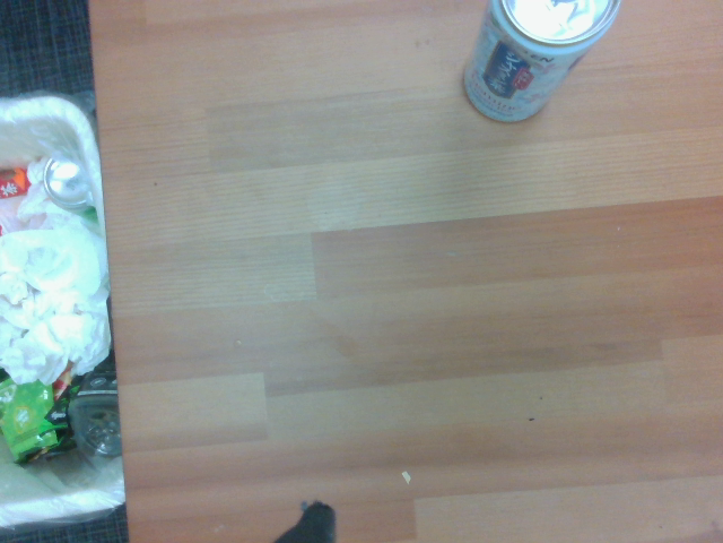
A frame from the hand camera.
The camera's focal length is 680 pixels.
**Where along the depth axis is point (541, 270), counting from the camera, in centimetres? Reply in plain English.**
That's 42.6cm.

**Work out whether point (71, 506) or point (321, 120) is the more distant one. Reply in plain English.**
Probably point (71, 506).

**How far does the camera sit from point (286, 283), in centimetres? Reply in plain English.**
About 42.8cm from the camera.

